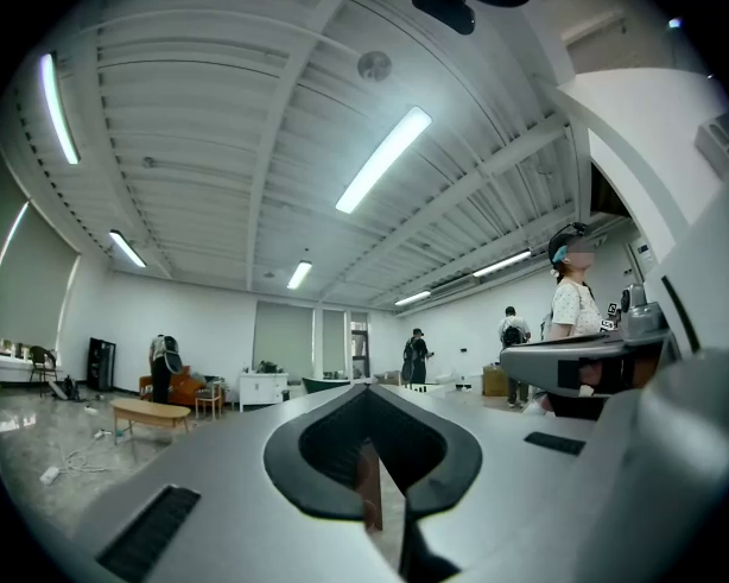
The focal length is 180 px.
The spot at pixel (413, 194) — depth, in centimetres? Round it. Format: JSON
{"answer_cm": 196}
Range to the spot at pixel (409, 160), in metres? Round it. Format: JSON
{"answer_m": 1.54}
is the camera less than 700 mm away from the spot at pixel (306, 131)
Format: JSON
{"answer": false}
